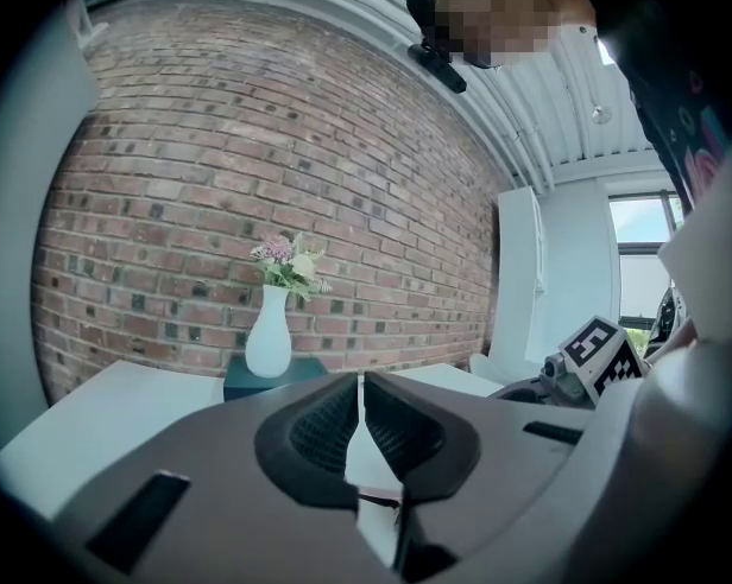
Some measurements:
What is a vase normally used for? A vase is normally used to hold and display flowers.
Range to the vase at (267, 336)? In camera coordinates, the vase at (267, 336) has a depth of 35.5 centimetres.
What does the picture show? A gripper with black fingers points toward a white vase of flowers in front of a brick wall, with part of a person and a window on the right.
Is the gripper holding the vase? No, the vase is standing beyond the gripper and isn't being held.
Let me check the distance from the surface at (487, 173) to the surface at (441, 355). In the real scene, the surface at (487, 173) and the surface at (441, 355) are separated by 151.8 centimetres, point to point.
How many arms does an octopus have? An octopus has eight arms.
In the actual world, the vase at (267, 336) is how far from the brick wall at (219, 162)? The segment joining the vase at (267, 336) and the brick wall at (219, 162) has a length of 49.7 centimetres.
Of the brick wall at (219, 162) and the surface at (380, 417), which is a longer way from the camera? Measured from the camera, the farther of the brick wall at (219, 162) and the surface at (380, 417) is the brick wall at (219, 162).
